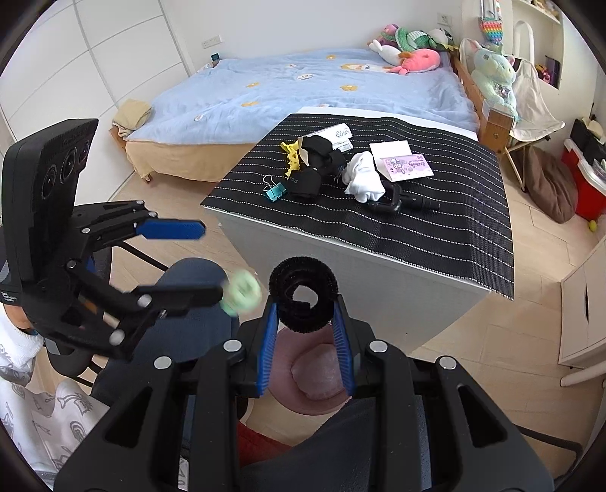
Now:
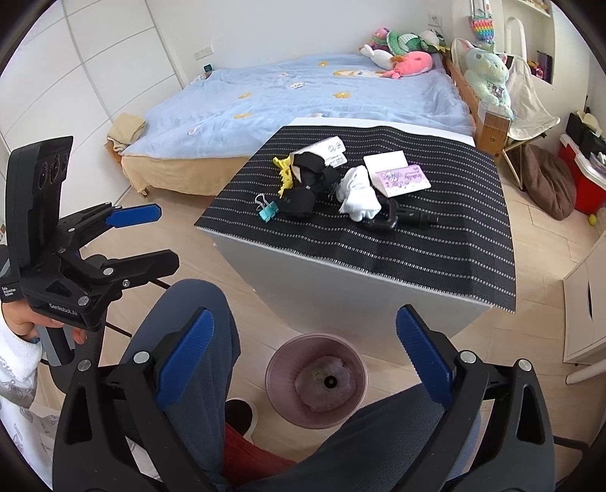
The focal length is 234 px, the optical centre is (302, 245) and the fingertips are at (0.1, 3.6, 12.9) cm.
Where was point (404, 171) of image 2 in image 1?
[408, 159]
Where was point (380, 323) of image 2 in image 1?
[380, 308]
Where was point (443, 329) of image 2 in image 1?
[441, 314]
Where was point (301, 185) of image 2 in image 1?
[308, 167]
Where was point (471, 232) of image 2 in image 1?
[472, 219]
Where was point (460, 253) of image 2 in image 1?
[460, 238]
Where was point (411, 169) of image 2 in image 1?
[415, 157]
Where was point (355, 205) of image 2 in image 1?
[360, 186]
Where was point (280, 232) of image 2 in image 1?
[286, 211]
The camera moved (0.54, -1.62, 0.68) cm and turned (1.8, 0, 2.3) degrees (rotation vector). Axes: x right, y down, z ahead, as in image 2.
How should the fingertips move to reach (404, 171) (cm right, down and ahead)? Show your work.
Match in image 1: (408, 159)
Lens distortion: too large to triangulate
Estimated depth ≈ 26.3 cm
Right of the camera ≈ 12.7 cm
Down from the camera ≈ -9.3 cm
Offset = (right, down, depth) - fingertips = (12.7, -9.3, 26.3) - (0.1, 3.6, 12.9) = (12.6, -12.9, 13.4) cm
Between the fingers? no
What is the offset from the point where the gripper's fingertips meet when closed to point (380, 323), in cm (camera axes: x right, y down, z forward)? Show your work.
Match in image 1: (380, 308)
Lens distortion: too large to triangulate
Estimated depth ≈ 32.8 cm
Right of the camera ≈ 11.9 cm
Down from the camera ≈ 11.9 cm
Offset = (right, down, depth) - fingertips = (11.9, 11.9, 32.8) - (0.1, 3.6, 12.9) = (11.8, 8.3, 19.9) cm
Between the fingers? no
